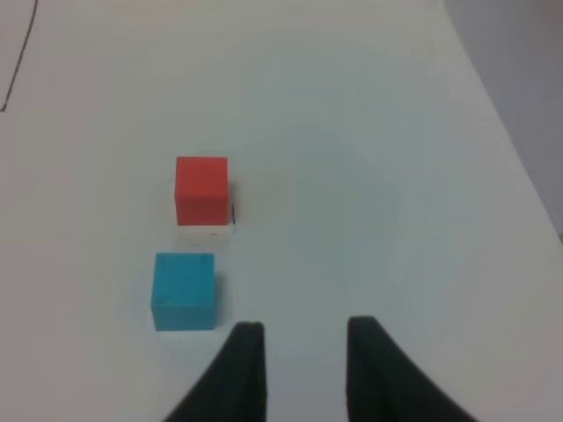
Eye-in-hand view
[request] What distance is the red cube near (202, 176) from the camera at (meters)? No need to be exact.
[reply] 0.42 m
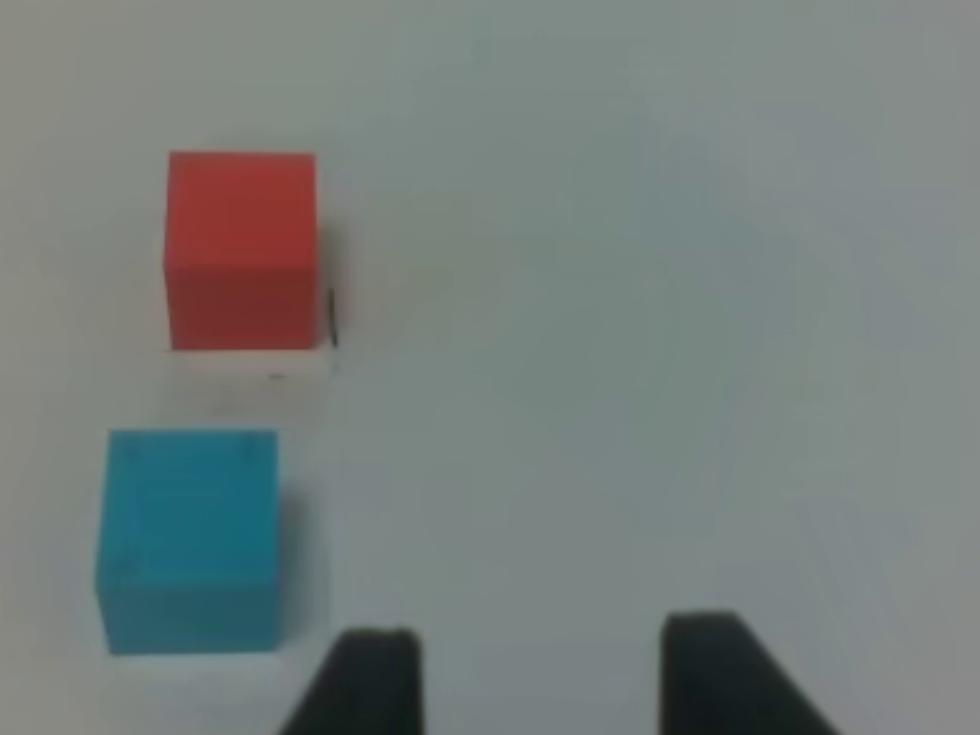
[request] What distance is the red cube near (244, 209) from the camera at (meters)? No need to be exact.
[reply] 0.42 m
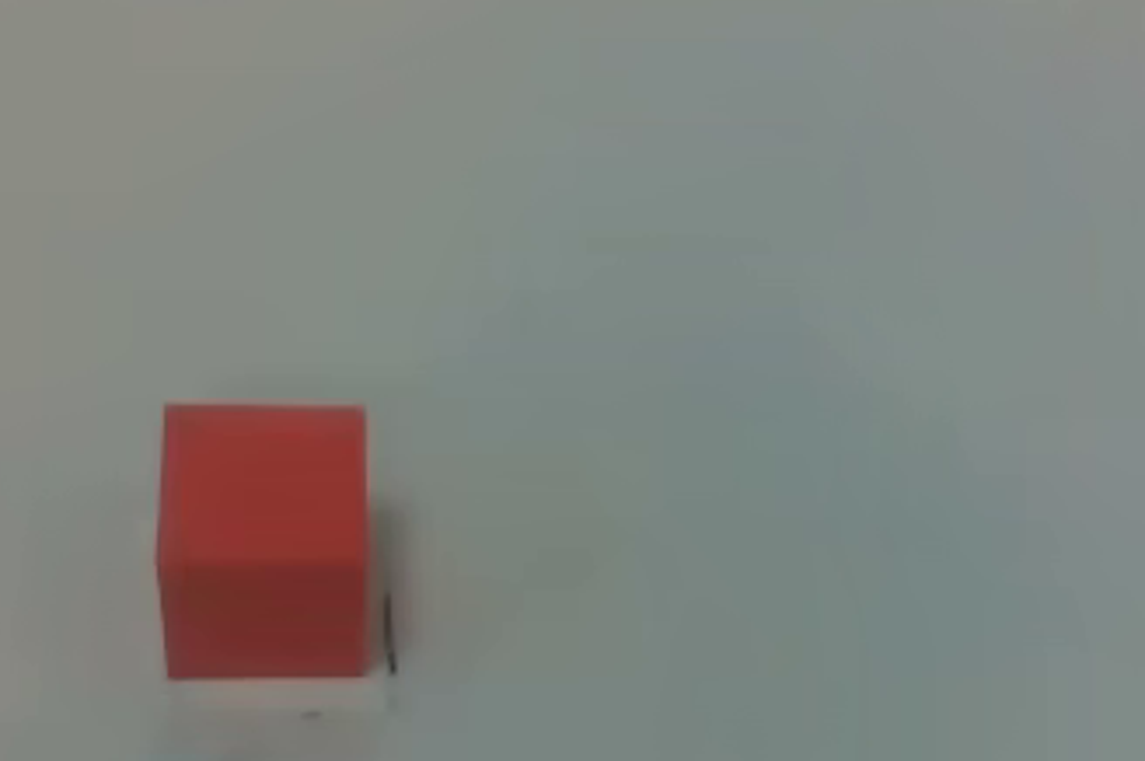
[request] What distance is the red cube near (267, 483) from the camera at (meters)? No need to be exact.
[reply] 0.42 m
